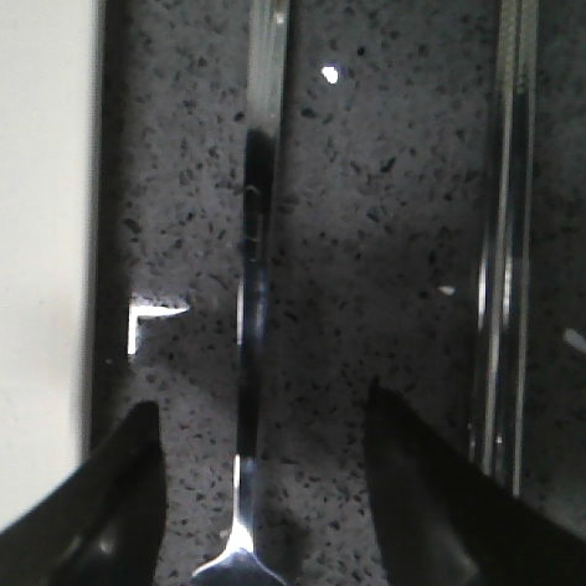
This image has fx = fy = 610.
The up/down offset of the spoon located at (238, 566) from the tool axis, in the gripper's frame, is fifty-three millimetres down.
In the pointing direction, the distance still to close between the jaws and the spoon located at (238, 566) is twenty-two millimetres.
